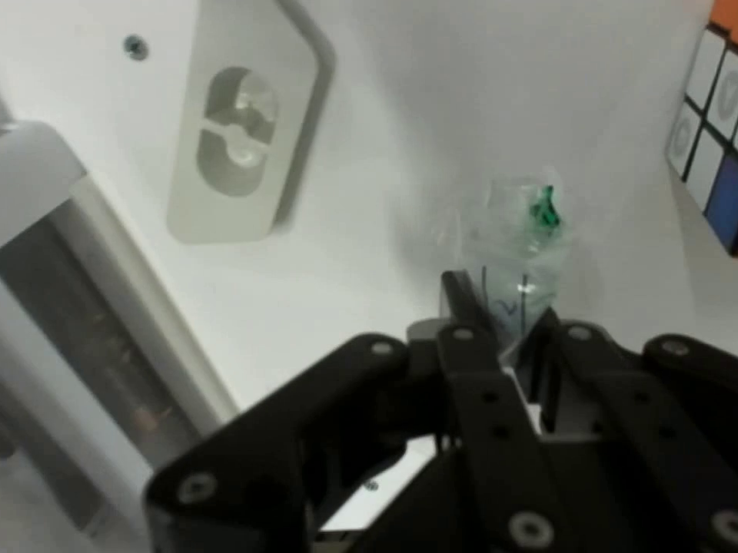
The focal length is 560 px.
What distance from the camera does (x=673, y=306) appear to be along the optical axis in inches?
7.81

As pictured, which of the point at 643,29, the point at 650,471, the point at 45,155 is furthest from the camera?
the point at 45,155

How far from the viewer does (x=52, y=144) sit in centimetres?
20.1

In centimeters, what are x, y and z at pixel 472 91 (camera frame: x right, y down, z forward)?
(3.1, -5.6, 16.9)

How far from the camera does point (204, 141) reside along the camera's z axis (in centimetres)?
17.9

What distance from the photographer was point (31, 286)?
0.200m

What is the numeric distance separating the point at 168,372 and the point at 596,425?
0.651 feet

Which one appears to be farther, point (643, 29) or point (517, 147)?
point (517, 147)

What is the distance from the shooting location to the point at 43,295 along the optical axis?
206 mm

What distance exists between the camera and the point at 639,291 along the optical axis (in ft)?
0.647

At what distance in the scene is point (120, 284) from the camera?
0.226 m

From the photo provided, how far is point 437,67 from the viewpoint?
167mm

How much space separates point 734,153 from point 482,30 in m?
0.074

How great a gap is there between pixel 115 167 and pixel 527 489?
0.617 feet

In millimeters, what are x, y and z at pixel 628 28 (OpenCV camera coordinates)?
(71, -68, 151)

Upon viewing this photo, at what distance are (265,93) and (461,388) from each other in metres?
0.123

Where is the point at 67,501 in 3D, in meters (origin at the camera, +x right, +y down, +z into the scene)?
(-0.106, 0.080, 0.203)

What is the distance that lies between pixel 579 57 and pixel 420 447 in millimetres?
183

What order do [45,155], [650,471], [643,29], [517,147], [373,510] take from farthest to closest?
[373,510] > [45,155] > [517,147] > [643,29] > [650,471]

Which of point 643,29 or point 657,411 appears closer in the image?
point 657,411

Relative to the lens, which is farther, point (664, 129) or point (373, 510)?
point (373, 510)

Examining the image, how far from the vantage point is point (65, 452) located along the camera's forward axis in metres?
0.200

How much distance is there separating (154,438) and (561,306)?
0.579ft
